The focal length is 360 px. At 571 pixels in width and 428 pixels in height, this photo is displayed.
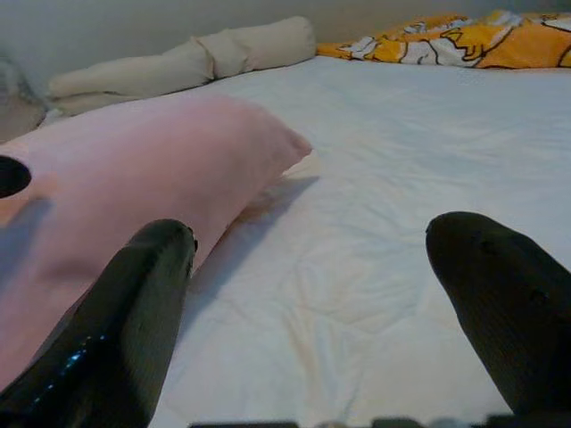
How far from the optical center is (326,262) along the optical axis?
32.5cm

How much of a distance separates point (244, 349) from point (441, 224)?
204mm

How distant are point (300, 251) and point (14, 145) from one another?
0.25 metres

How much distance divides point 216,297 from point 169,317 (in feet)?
0.78

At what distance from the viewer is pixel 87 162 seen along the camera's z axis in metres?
0.25

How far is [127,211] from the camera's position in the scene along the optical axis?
0.24m

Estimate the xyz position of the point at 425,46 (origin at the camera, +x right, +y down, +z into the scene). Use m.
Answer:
(0.350, -0.413, 0.896)

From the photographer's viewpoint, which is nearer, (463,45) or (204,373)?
(204,373)

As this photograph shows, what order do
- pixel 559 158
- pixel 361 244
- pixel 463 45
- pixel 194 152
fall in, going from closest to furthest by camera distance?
pixel 194 152 → pixel 361 244 → pixel 559 158 → pixel 463 45

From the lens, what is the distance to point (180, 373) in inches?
10.01

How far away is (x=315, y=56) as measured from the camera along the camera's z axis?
47.60 inches

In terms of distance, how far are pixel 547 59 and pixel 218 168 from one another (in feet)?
2.40

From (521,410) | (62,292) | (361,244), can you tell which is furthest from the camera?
(361,244)

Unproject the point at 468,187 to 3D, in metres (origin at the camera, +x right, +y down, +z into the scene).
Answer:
(0.200, -0.027, 0.392)

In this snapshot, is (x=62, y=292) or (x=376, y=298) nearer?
(x=62, y=292)

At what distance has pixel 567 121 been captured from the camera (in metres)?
0.48

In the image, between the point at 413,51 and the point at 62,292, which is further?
the point at 413,51

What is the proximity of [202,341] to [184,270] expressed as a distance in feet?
0.66

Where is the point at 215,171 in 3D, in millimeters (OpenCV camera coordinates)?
(-57, -34, 300)

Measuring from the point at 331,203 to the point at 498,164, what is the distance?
205mm

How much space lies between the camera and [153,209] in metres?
0.25

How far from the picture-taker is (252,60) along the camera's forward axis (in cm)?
115.2

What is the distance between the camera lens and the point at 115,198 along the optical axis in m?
0.24
